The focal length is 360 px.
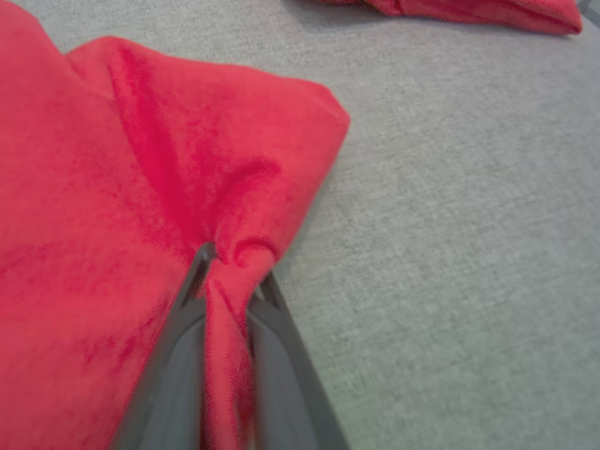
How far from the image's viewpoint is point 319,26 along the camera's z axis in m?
0.17

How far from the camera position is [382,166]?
134mm

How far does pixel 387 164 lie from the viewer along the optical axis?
0.443ft

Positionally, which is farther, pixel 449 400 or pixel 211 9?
pixel 211 9

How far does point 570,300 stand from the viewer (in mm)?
122

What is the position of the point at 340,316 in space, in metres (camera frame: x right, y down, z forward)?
(0.011, 0.026, 0.107)

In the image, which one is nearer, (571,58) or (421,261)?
(421,261)

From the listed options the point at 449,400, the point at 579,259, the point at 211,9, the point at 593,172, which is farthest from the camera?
the point at 211,9

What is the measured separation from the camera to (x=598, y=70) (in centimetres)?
18.7

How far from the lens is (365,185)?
0.423 ft

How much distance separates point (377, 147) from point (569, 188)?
6.8 cm

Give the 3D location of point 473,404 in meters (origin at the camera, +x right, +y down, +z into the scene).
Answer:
(0.045, 0.047, 0.102)

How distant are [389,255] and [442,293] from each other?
0.061 ft

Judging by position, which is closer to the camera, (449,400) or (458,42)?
(449,400)

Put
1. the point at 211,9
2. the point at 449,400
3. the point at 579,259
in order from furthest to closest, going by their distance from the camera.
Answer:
1. the point at 211,9
2. the point at 579,259
3. the point at 449,400

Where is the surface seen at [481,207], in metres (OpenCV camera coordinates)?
(0.059, -0.006, 0.133)

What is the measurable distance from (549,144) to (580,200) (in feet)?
0.08

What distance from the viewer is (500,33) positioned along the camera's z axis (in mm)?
191

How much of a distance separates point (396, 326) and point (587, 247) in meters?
0.07

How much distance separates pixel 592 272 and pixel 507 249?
0.03m

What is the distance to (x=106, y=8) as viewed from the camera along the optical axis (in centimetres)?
16.4

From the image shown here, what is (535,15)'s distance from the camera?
0.626 feet
